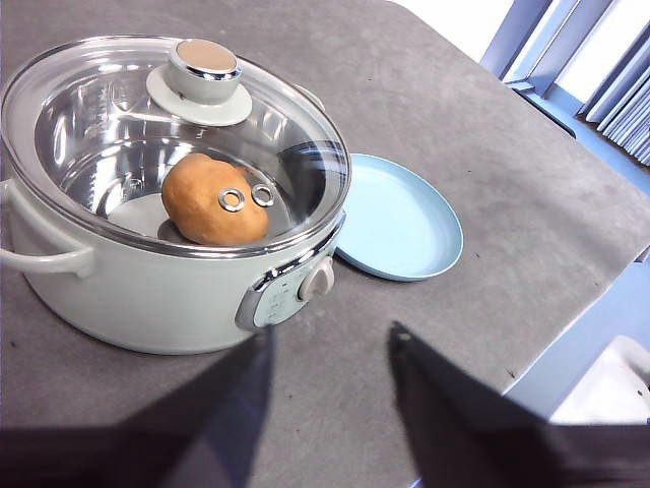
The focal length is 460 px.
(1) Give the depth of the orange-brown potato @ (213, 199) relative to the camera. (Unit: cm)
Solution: 34.0 centimetres.
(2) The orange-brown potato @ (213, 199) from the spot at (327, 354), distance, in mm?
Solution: 170 millimetres.
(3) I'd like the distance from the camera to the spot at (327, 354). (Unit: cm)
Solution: 41.0 centimetres.
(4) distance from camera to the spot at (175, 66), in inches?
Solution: 11.4 inches.
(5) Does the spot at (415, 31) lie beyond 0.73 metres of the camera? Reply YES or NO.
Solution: YES.
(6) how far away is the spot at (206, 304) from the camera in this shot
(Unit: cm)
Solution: 30.2 centimetres.
